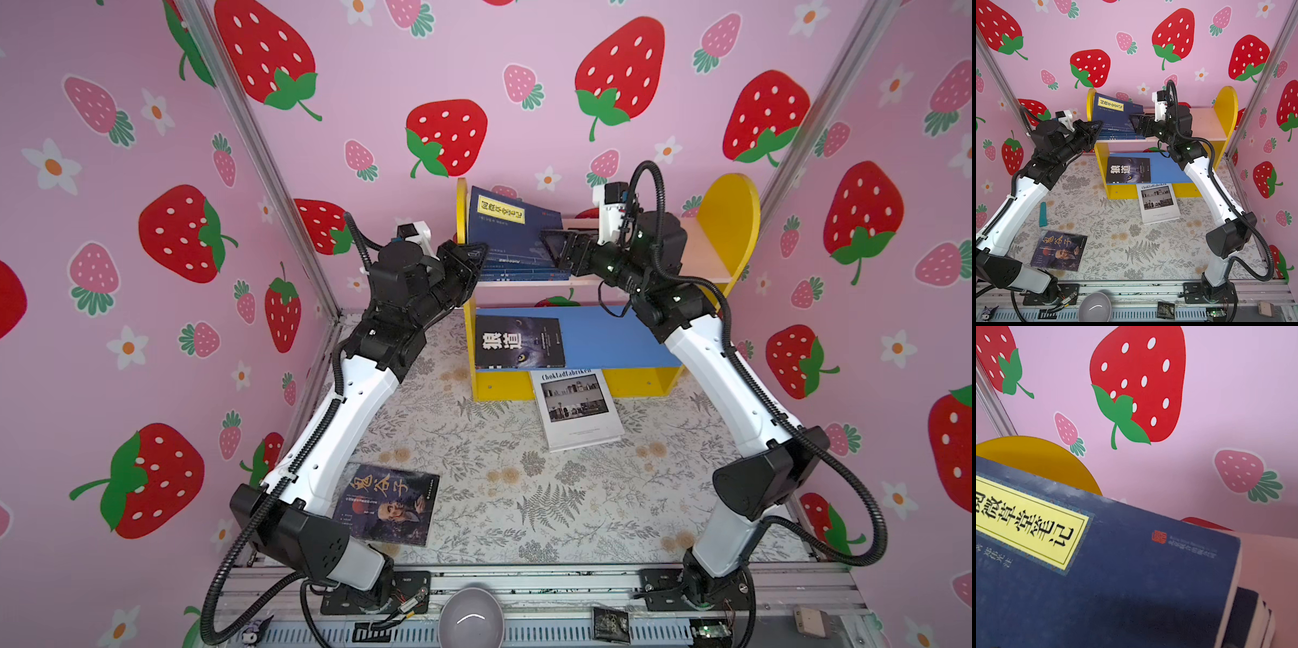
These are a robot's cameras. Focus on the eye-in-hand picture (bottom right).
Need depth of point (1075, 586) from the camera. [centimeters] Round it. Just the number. 13
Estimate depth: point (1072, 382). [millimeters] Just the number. 495
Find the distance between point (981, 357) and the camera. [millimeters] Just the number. 610
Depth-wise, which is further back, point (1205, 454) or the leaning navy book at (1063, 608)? point (1205, 454)
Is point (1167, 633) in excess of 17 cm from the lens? No.
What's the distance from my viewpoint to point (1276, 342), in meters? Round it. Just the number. 0.30
